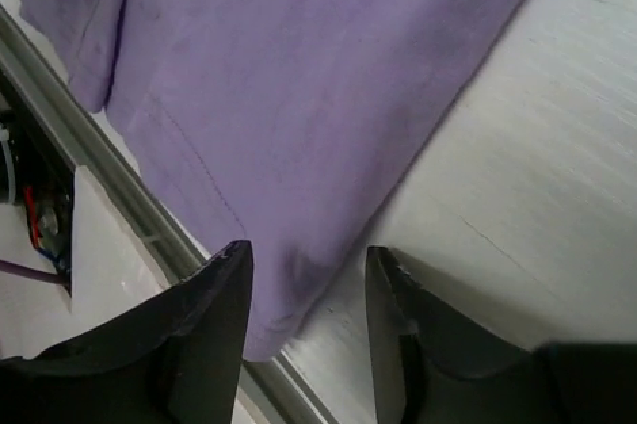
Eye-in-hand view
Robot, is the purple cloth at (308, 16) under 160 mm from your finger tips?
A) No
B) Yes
B
